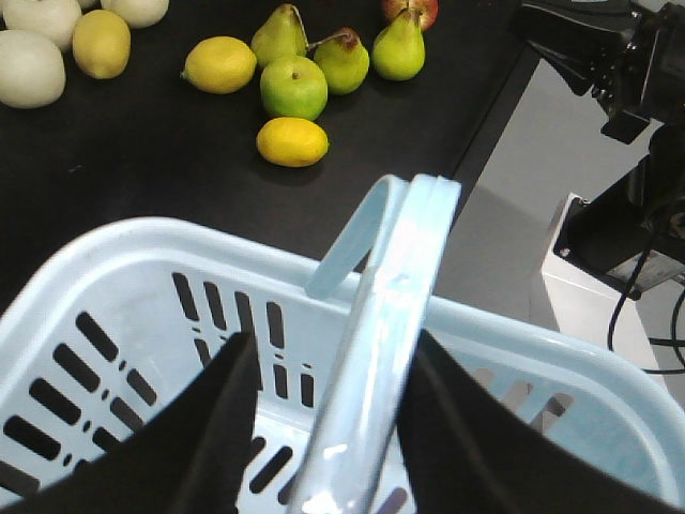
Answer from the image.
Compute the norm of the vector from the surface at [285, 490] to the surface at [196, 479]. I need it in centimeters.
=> About 31.0 centimeters
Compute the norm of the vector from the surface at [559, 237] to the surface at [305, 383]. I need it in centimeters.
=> About 29.7 centimeters
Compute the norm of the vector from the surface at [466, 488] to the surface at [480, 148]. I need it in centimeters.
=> About 56.8 centimeters
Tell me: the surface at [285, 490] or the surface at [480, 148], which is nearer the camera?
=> The surface at [285, 490]
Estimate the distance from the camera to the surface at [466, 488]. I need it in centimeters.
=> About 7.3 centimeters
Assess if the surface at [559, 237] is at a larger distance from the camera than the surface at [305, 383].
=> Yep
